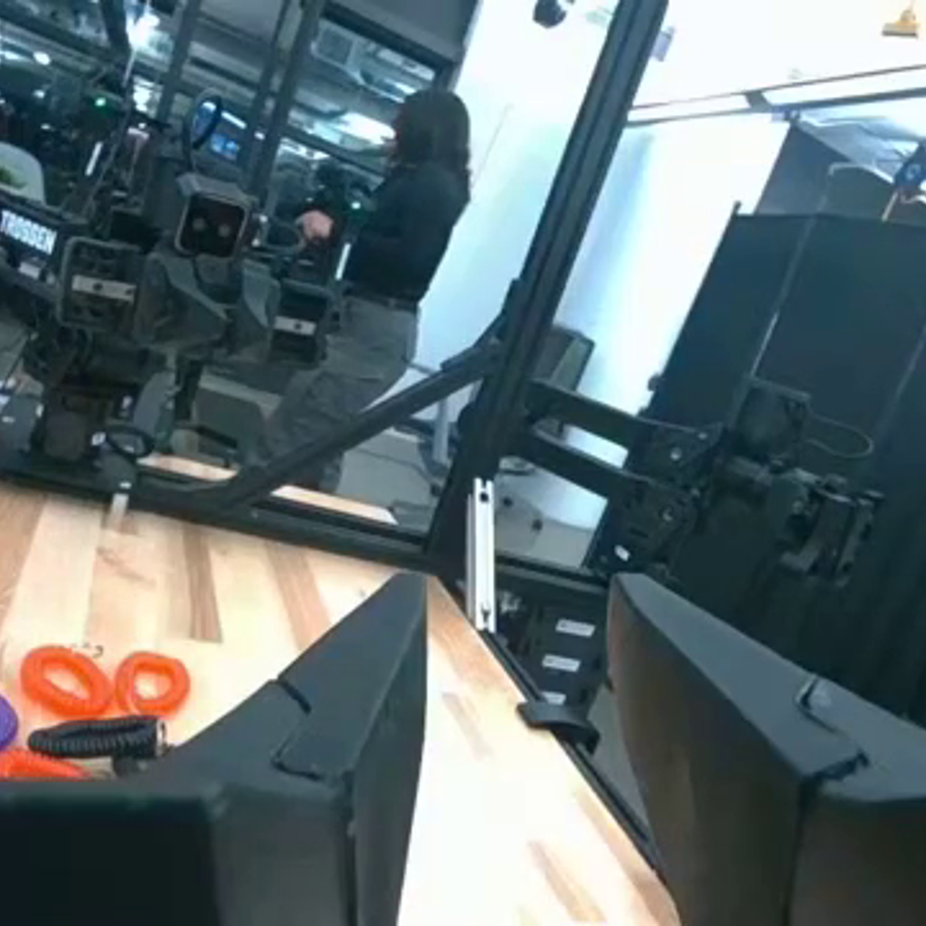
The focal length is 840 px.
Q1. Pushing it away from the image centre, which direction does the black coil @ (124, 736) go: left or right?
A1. left

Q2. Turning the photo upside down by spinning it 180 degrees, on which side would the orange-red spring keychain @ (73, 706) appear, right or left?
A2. right

